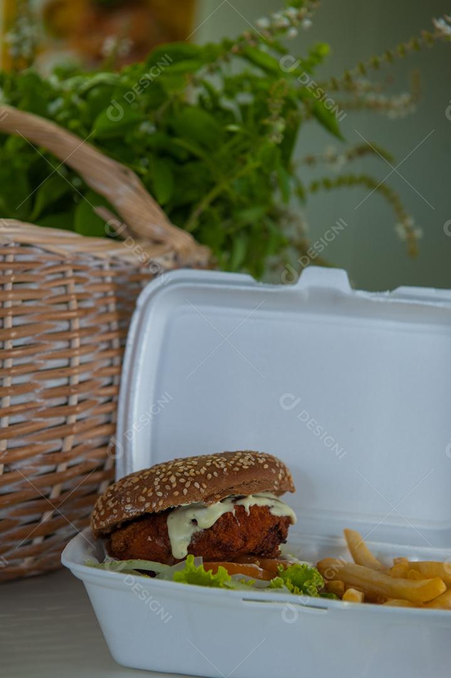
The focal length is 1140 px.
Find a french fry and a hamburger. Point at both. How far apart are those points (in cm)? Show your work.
French fry: at (381, 581), depth ≈ 58.0 cm
Hamburger: at (198, 509), depth ≈ 60.4 cm
Offset in the image plane ≈ 9.9 cm
Depth offset = 60.4 - 58.0 = 2.4 cm
Distance = sqrt(offset in the image plane^2 + depth offset^2) = sqrt(9.9^2 + 2.4^2) = 10.2 cm
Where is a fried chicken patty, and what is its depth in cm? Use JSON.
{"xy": [204, 541], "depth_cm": 59.8}
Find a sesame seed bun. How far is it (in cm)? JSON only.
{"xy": [188, 486], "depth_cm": 59.0}
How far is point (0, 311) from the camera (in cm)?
60.6
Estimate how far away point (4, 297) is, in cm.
60.7
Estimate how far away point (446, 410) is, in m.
0.691
